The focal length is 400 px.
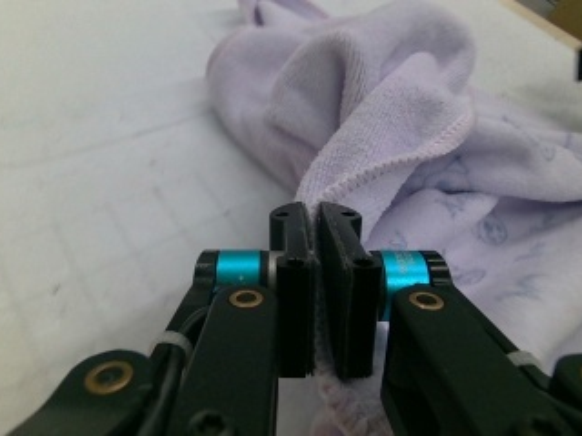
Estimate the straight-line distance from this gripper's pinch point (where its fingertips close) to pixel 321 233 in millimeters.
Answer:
12

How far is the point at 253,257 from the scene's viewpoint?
0.086m

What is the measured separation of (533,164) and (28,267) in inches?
7.98

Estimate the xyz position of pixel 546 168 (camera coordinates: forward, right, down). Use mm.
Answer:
(175, 111, -22)

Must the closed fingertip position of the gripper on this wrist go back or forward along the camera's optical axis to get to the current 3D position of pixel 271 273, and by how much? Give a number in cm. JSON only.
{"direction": "back", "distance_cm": 3.0}

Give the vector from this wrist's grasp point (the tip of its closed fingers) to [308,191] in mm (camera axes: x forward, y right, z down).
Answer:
(7, 1, -15)

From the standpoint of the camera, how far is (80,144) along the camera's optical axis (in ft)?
0.537

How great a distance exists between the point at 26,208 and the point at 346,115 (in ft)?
0.413

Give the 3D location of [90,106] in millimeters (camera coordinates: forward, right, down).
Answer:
(178, -93, -52)

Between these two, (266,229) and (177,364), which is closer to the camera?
(177,364)

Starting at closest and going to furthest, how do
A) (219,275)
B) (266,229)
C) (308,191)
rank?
(219,275) → (308,191) → (266,229)

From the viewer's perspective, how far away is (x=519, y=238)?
6.83 inches

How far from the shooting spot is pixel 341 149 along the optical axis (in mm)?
132

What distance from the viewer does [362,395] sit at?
0.281 ft

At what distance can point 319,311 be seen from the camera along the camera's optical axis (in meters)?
0.093

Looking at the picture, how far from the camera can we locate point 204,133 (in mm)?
187

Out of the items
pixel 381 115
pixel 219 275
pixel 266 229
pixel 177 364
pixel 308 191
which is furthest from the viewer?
pixel 266 229

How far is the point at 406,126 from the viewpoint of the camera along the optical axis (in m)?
0.147

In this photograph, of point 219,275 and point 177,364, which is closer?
point 177,364

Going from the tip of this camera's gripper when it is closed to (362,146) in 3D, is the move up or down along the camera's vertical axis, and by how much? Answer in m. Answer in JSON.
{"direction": "up", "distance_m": 0.032}

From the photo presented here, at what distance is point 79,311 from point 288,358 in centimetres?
7.9

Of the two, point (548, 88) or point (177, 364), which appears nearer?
point (177, 364)

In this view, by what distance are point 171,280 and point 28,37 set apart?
0.520ft

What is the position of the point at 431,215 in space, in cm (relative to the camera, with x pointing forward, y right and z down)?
(16.5, 5.8, -0.1)

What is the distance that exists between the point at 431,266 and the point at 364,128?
6.9cm

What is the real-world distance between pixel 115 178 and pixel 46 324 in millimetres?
63

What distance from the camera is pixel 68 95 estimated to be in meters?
0.179
